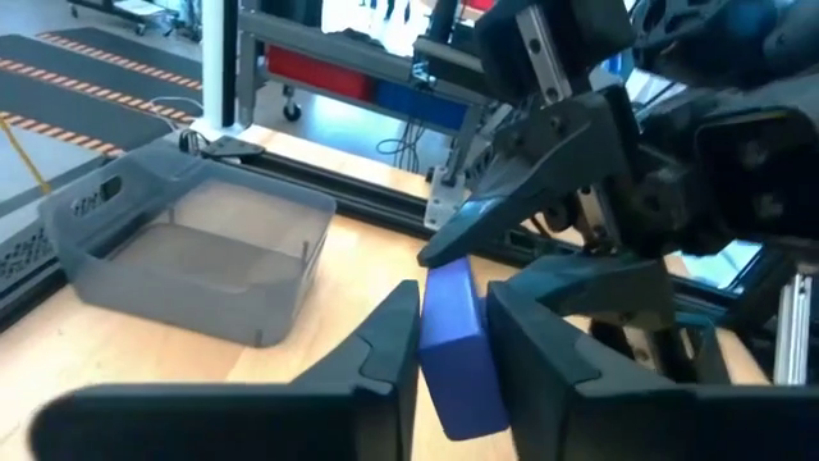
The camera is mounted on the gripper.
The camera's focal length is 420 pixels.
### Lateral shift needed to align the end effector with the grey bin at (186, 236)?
242 mm left.

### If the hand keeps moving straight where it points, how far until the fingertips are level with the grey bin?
297 mm.

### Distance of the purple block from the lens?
87 mm.

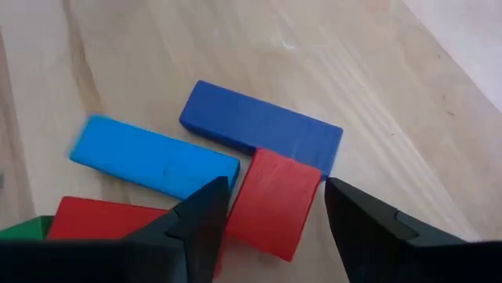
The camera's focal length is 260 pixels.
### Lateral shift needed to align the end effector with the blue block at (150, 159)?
54 mm left.

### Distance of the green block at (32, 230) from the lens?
104 mm.

